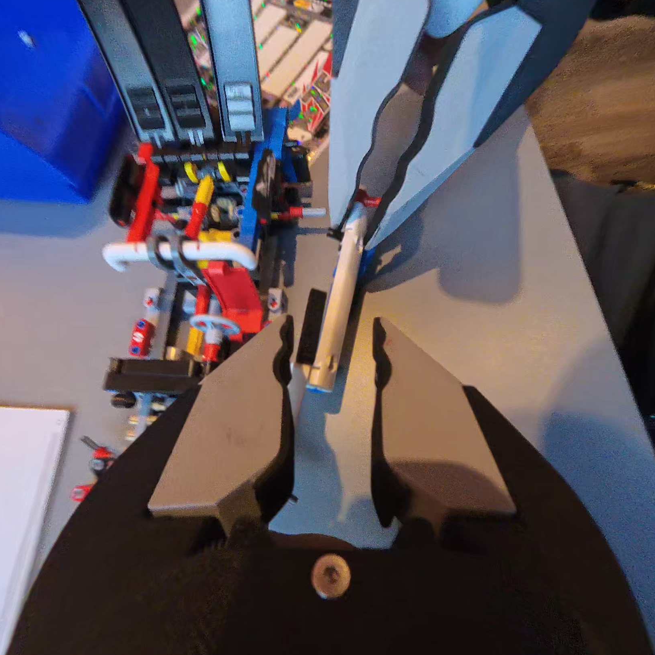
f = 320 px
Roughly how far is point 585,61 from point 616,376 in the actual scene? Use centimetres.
151.8 centimetres
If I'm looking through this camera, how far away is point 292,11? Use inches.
12.2 inches
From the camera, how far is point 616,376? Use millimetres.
175 millimetres
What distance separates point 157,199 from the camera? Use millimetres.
201 millimetres
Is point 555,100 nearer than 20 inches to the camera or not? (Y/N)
N
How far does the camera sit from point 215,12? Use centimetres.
16.6 centimetres
